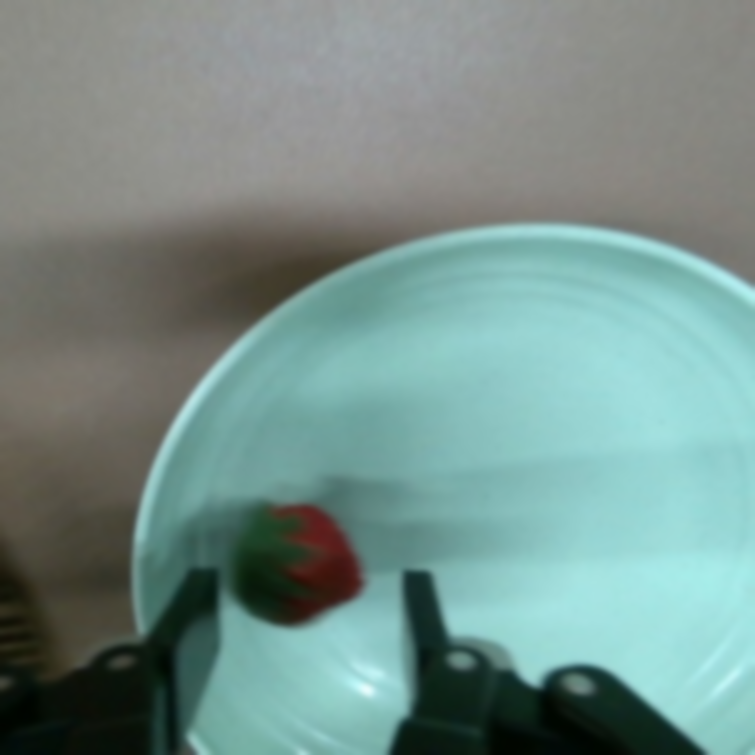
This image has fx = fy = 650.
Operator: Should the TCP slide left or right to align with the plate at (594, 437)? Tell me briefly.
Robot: Easy: right.
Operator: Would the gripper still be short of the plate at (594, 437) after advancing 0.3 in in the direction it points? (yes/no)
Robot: yes
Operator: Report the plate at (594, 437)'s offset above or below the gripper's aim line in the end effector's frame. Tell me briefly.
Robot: Target offset 1.5 in up.
